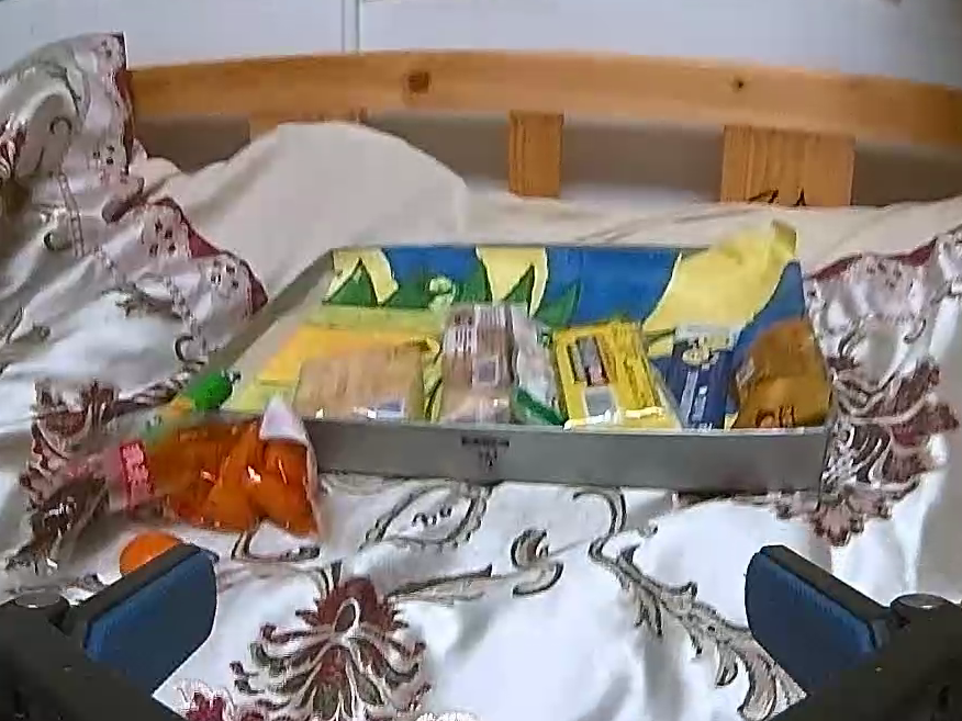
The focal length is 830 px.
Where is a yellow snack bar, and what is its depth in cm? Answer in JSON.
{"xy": [602, 368], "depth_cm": 45.6}
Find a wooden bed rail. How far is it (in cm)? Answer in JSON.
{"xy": [791, 125], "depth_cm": 65.4}
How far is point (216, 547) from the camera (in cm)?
38.0
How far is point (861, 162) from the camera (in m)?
0.657
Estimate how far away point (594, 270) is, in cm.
60.4
